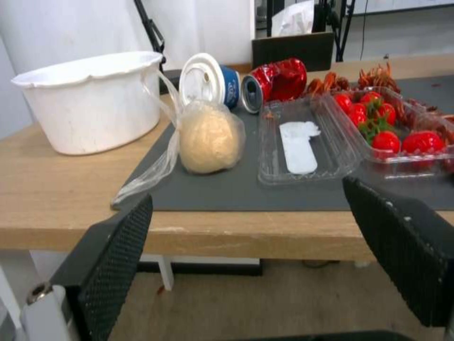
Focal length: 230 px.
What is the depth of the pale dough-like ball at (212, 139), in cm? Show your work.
True size ≈ 8.2 cm
Edge pixels: (179, 139), (244, 139)
Size in pixels = 244 − 179 = 65 px
Depth = focal length × true size / size in pixels = 230 × 8.2 / 65 = 29.0 cm
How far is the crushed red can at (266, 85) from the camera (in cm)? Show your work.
True size ≈ 14.0 cm
Edge pixels: (240, 95), (306, 72)
Size in pixels = √((306 − 240)² + (95 − 72)²) = 70 px
Depth = focal length × true size / size in pixels = 230 × 14.0 / 70 = 46.0 cm
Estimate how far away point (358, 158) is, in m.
0.240
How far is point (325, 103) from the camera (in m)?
0.358
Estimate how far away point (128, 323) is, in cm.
103.7
